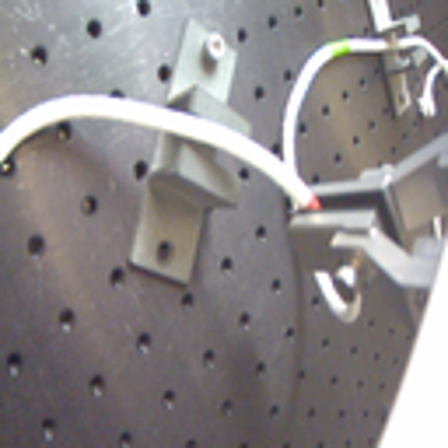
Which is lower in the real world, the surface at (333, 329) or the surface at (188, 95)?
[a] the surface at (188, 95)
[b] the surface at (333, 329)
[b] the surface at (333, 329)
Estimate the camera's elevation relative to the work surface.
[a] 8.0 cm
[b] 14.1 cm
[b] 14.1 cm
